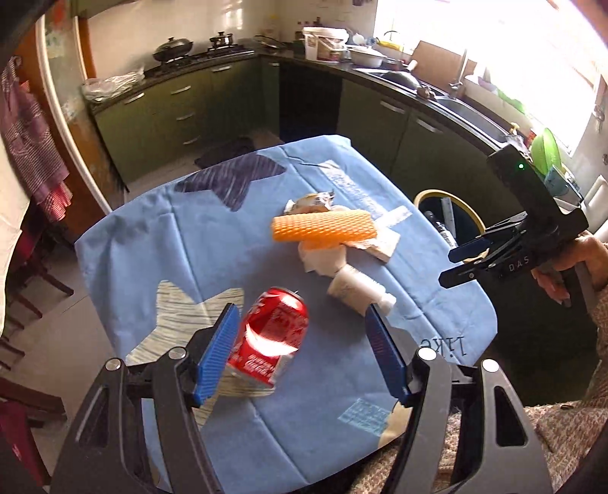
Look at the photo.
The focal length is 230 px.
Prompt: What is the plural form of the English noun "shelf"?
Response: The plural form of "shelf" is "shelves".

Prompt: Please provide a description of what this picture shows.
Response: The picture shows a kitchen with a cloth-covered table holding several small items, viewed from a gripper, while a person at the right holds another gripper device.

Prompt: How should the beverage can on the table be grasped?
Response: Gently around its sides, without crushing it

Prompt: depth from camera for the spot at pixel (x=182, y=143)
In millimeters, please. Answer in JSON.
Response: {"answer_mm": 1483}

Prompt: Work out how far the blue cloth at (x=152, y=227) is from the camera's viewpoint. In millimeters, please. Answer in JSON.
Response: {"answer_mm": 366}

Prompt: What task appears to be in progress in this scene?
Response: Possibly clearing items from the table

